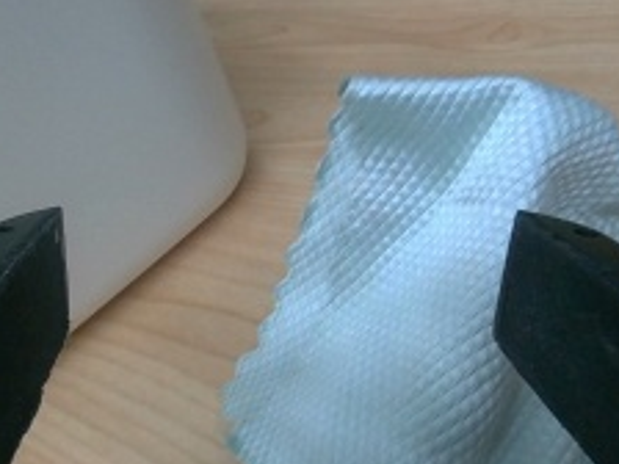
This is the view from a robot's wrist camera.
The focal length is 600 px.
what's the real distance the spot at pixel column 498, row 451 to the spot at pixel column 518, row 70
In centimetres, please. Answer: 15.6
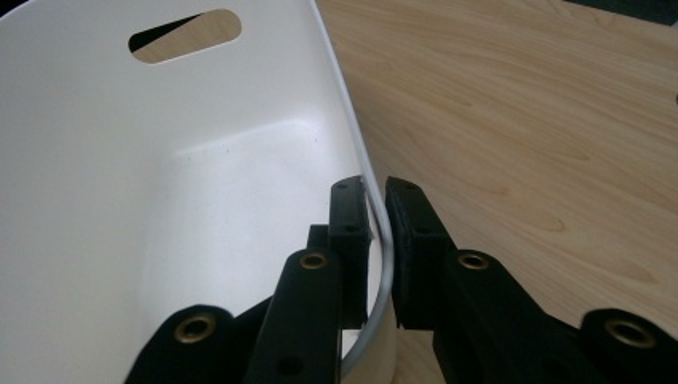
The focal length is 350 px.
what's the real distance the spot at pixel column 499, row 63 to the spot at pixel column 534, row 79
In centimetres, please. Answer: 3.7
